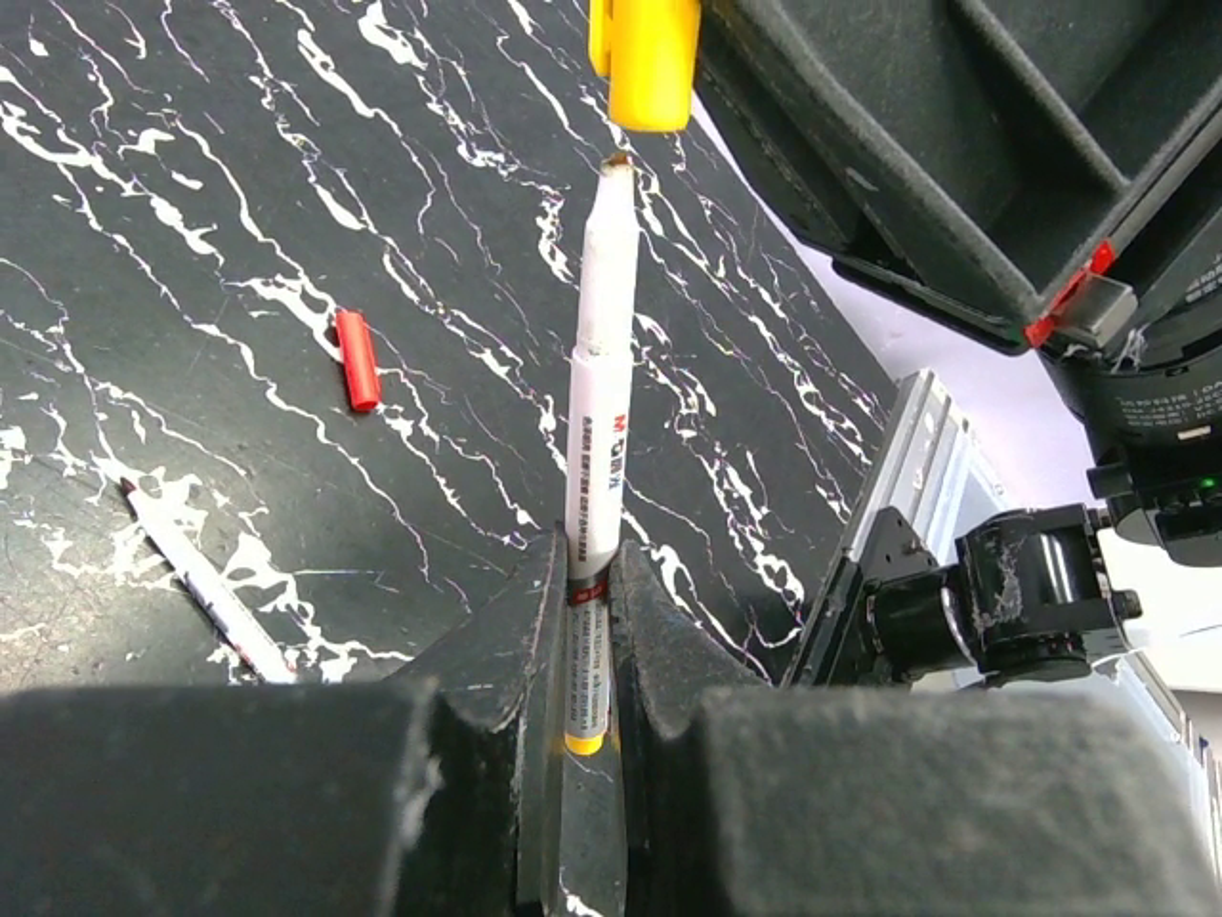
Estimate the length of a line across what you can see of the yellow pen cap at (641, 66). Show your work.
Actual size ≈ 1.4 cm
Edges: (592, 66), (695, 66)
Apparent size = 695 − 592 = 103 px
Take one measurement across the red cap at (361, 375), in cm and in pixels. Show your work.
Actual size ≈ 4.3 cm
Edges: (349, 312), (368, 410)
Apparent size = √((368 − 349)² + (410 − 312)²) = 100 px
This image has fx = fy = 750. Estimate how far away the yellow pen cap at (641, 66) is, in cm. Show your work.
Depth = focal length × actual size ÷ apparent size = 750 × 1.4 ÷ 103 = 10.2 cm
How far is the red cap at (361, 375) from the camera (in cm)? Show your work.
Depth = focal length × actual size ÷ apparent size = 750 × 4.3 ÷ 100 = 32.2 cm
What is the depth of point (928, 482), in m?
0.61
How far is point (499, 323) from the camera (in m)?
0.38
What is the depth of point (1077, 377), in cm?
19.5
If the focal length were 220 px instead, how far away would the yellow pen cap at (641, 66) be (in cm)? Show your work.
Depth = focal length × actual size ÷ apparent size = 220 × 1.4 ÷ 103 = 3.0 cm
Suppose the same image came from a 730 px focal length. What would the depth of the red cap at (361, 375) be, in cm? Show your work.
Depth = focal length × actual size ÷ apparent size = 730 × 4.3 ÷ 100 = 31.4 cm
